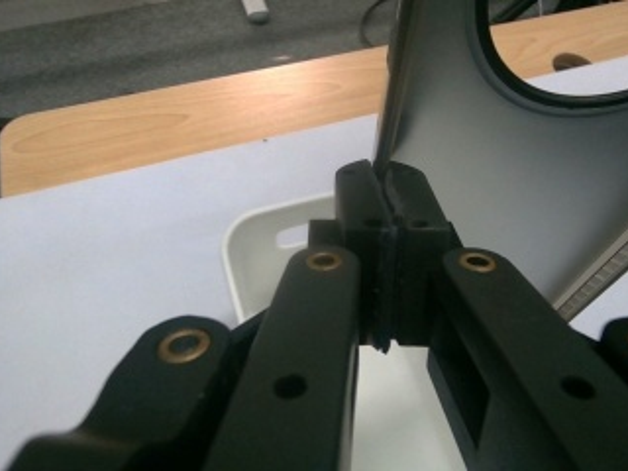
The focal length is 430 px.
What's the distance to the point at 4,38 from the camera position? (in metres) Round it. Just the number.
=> 1.31
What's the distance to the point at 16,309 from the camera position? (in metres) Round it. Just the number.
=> 0.28
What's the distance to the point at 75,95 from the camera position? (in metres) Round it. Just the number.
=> 1.22
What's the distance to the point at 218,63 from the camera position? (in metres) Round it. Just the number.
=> 1.30
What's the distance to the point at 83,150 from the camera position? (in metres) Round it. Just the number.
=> 0.36
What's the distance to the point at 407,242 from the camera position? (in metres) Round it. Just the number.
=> 0.09
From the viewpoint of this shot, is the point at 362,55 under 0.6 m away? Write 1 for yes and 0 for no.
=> 1
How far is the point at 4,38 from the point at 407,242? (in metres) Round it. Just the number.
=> 1.63
